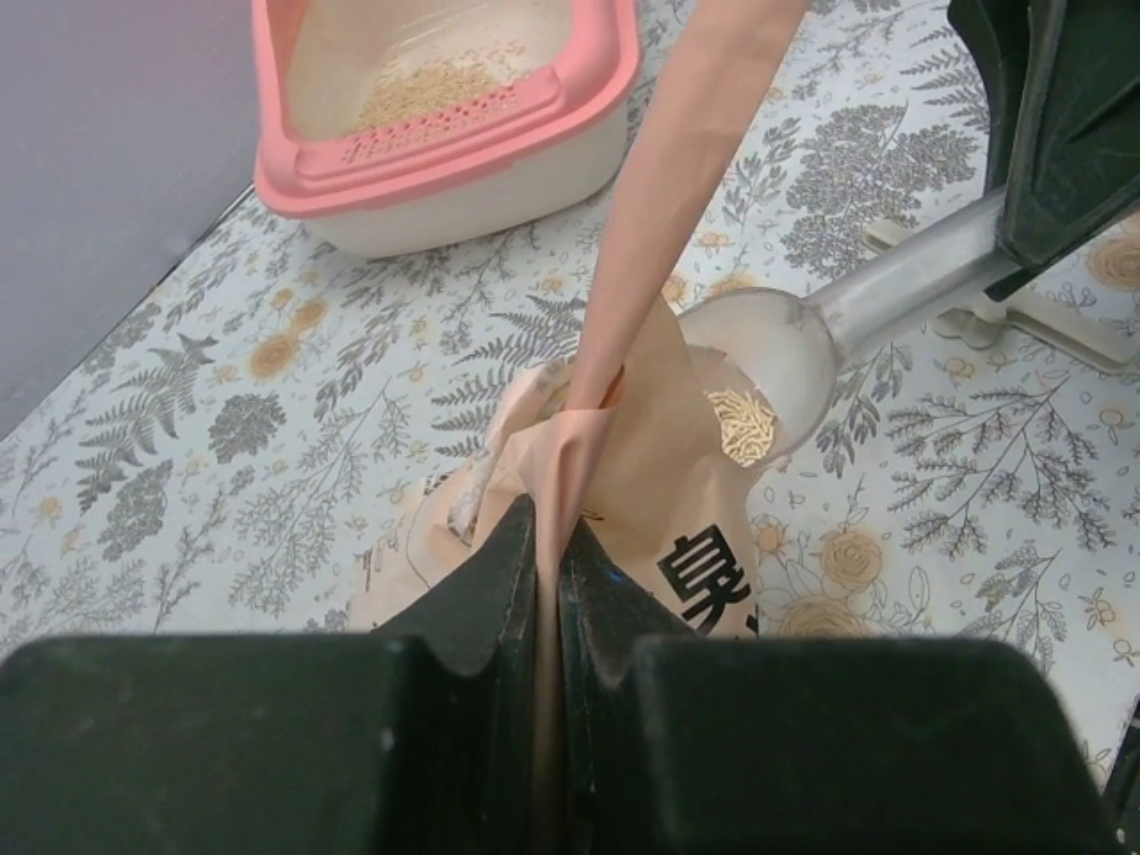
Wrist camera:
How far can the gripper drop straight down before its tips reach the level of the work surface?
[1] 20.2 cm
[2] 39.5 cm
1
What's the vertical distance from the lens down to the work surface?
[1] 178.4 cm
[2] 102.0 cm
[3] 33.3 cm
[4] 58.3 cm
3
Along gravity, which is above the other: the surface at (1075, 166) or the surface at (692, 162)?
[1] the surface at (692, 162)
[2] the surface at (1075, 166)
1
